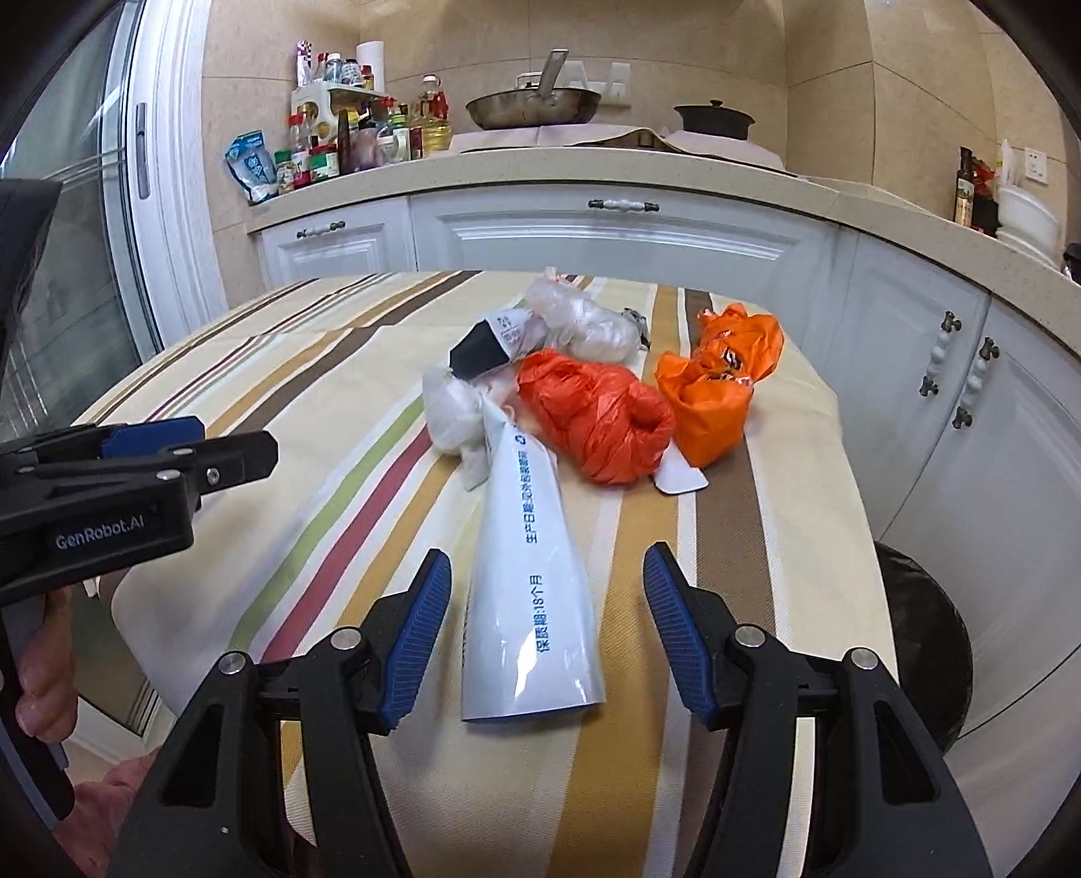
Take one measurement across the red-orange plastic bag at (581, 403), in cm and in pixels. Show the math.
Real span ≈ 7.2 cm
Edges: (523, 360), (658, 461)
Apparent span = √((658 - 523)² + (461 - 360)²) = 169 px
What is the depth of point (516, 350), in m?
0.198
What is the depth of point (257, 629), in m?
0.117
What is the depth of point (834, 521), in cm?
15.4
